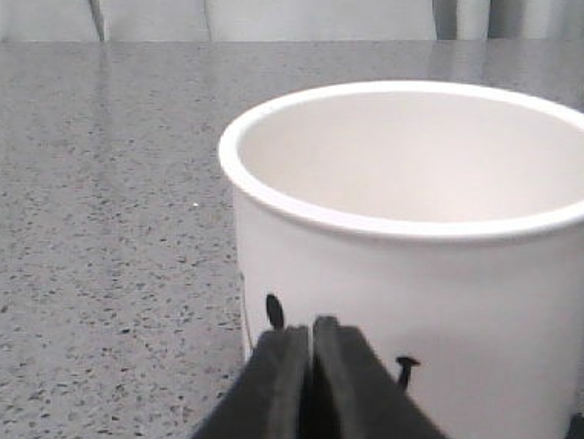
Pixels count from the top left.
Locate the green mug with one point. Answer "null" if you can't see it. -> null
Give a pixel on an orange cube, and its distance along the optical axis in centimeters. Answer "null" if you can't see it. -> null
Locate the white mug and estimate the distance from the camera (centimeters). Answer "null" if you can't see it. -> (431, 269), 14.0 centimeters
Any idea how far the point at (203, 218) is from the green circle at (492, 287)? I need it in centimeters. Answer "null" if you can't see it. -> null
